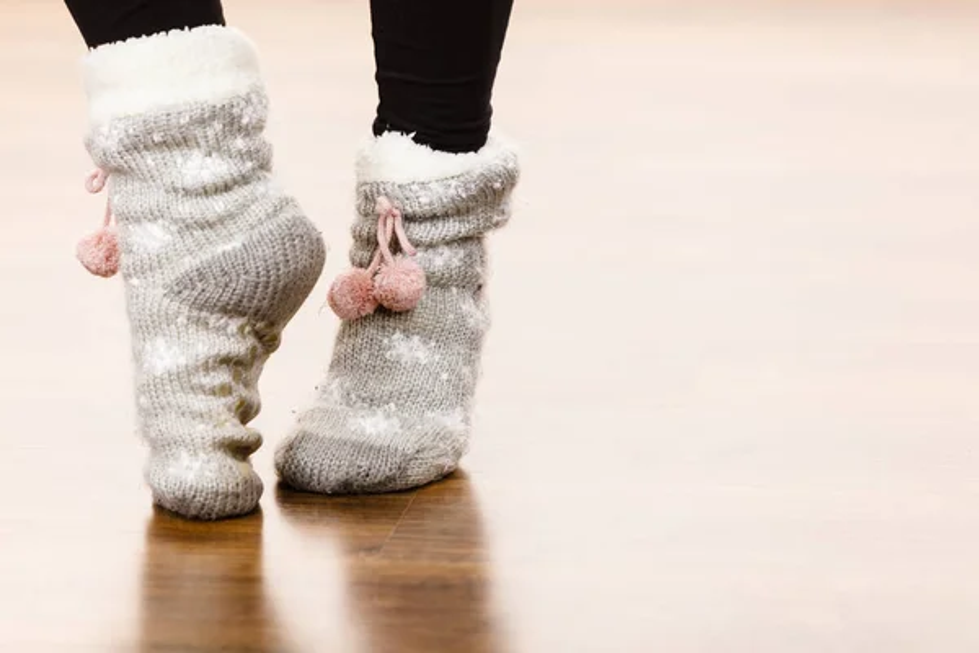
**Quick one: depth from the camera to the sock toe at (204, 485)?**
about 6.9 feet

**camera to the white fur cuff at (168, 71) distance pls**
about 7.0 feet

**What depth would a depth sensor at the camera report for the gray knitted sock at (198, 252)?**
about 7.1 feet

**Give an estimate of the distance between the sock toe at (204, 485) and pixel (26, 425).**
about 0.9 feet

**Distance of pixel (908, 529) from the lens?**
about 6.9 feet

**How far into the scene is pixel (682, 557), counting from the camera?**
about 6.7 feet

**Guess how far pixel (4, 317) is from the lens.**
about 8.8 feet

